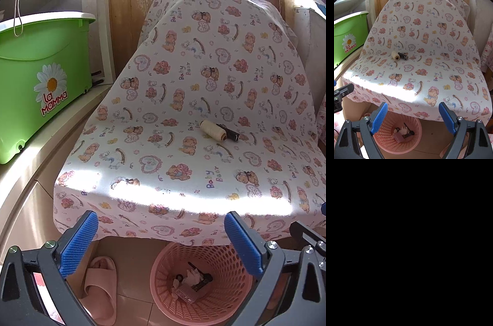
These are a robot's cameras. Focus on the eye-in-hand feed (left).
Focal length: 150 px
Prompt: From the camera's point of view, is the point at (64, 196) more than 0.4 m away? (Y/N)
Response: N

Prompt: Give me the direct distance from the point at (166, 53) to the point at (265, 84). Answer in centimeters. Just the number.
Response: 22.9

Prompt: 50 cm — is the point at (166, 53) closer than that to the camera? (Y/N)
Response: Y

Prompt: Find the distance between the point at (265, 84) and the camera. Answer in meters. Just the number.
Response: 0.259

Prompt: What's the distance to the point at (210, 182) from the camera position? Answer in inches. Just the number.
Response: 7.7

